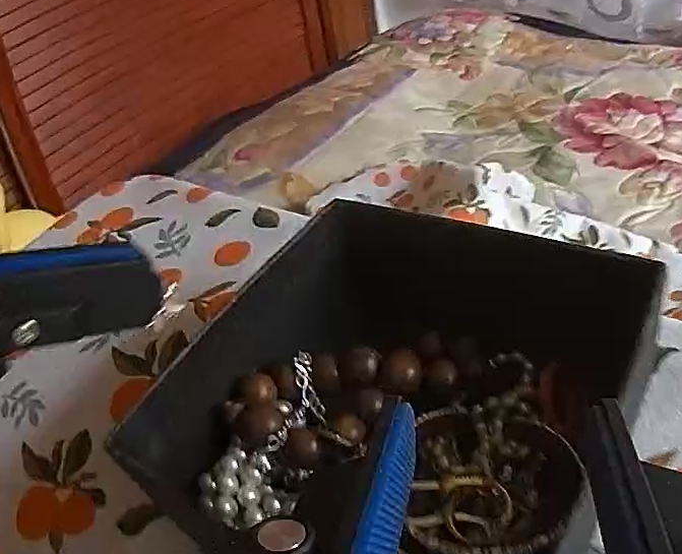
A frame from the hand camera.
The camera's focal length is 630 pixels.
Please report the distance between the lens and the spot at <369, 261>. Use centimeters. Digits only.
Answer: 23.8
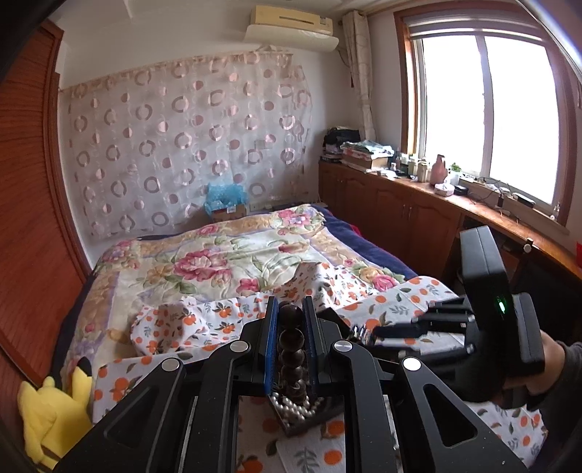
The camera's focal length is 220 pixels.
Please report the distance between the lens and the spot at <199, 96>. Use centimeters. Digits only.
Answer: 142.4
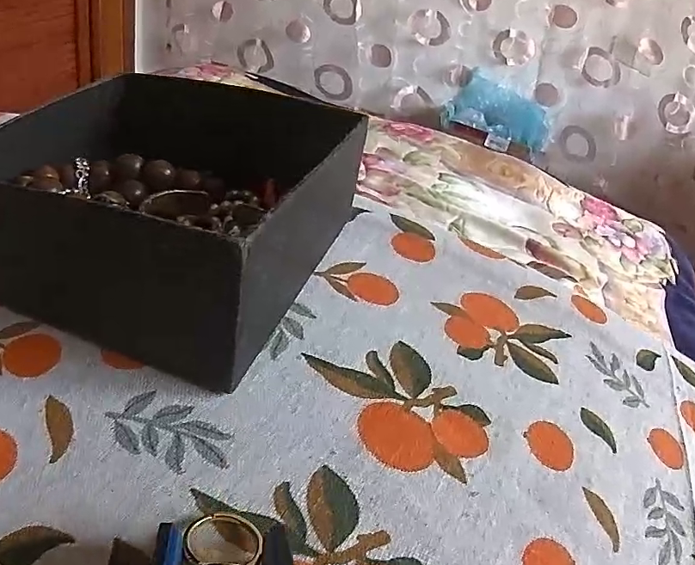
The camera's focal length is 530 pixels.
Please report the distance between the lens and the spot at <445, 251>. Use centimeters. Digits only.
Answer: 25.5
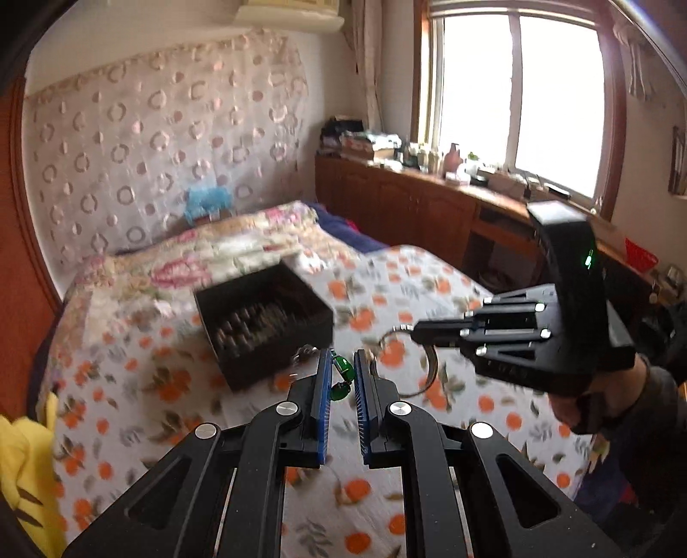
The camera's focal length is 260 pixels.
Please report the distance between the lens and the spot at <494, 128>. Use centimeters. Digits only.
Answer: 130.8
